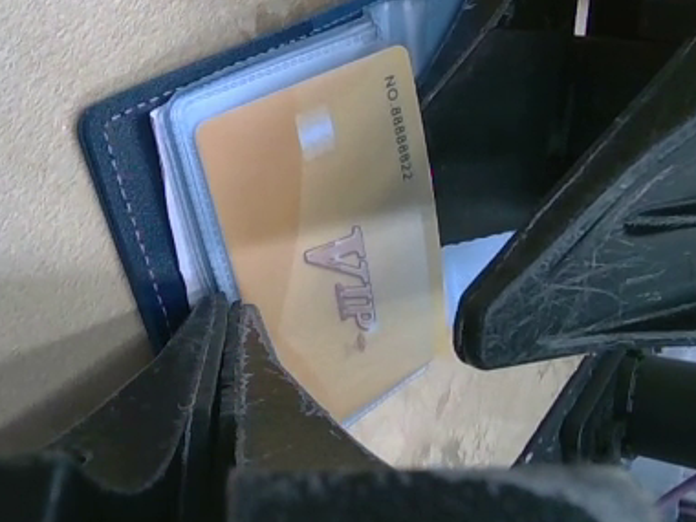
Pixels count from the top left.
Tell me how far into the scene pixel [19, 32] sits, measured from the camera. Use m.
It's 0.108 metres away.

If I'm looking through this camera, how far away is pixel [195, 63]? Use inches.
About 5.5 inches.

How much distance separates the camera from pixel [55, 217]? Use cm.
Pixel [55, 217] sits about 11.8 centimetres away.

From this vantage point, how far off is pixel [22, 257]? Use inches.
Close to 4.5 inches.

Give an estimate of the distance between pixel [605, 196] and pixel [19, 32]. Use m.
Just about 0.100 metres.

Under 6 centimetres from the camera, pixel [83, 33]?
no

